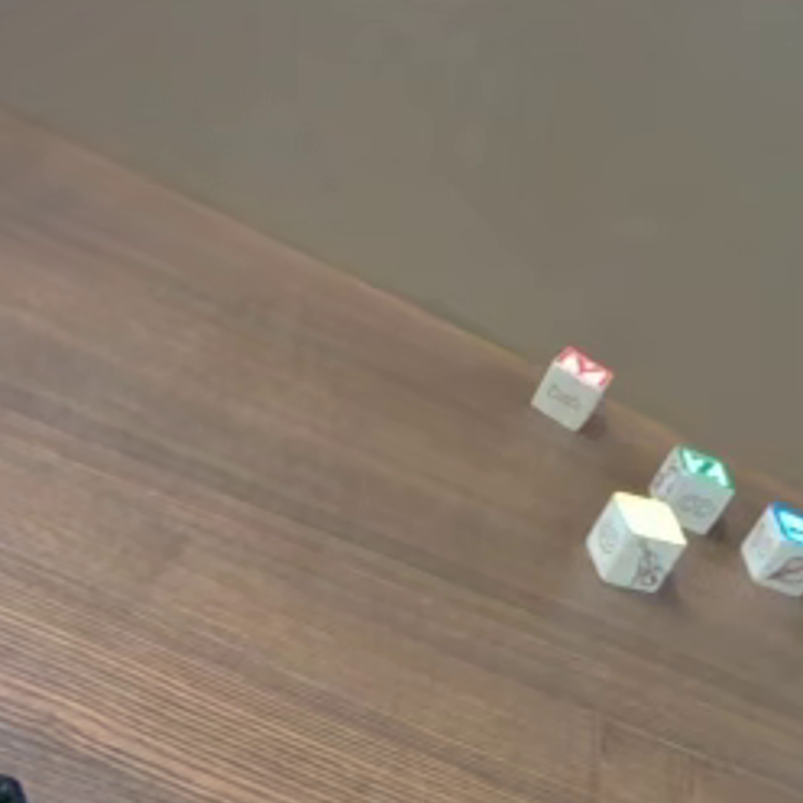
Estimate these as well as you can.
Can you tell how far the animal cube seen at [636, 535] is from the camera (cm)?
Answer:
Approximately 45.5 cm.
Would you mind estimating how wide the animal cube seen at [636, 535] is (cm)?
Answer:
Approximately 3.7 cm.
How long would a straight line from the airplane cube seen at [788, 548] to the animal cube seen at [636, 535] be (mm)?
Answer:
Approximately 105 mm.
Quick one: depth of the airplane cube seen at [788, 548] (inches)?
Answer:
Approximately 20.5 in.
